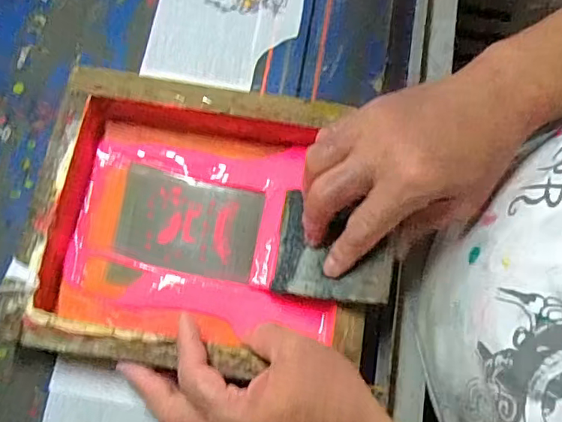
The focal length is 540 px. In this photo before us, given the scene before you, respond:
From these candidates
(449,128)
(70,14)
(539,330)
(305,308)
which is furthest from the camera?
(70,14)

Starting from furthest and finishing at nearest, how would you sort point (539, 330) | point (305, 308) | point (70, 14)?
point (70, 14)
point (305, 308)
point (539, 330)

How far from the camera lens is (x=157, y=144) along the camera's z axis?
0.475 meters

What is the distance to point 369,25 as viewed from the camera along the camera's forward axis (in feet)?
1.746

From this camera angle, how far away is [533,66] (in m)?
0.357

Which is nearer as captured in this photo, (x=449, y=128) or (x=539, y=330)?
(x=539, y=330)

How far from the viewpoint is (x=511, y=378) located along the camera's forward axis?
1.071 feet

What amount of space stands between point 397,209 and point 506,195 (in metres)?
0.082

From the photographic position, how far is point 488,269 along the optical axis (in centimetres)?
36.0

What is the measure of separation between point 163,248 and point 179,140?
0.099 m

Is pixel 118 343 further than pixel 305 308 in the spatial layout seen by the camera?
No

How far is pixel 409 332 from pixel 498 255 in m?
0.133

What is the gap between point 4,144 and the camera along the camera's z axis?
470 mm

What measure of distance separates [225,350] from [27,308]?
0.147 m

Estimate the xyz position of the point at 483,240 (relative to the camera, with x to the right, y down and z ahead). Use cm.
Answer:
(13.7, 2.0, 37.6)

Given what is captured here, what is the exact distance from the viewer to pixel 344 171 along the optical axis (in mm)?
364

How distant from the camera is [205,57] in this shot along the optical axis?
0.500m

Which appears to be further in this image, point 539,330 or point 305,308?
point 305,308

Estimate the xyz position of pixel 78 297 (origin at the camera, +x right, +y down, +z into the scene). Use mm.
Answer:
(-164, 70, 431)

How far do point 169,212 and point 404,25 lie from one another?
11.51 inches

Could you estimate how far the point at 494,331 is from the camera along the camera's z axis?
1.121 ft

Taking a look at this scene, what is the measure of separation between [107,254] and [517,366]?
30.9 cm

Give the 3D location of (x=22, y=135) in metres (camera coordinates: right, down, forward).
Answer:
(-0.231, -0.068, 0.474)
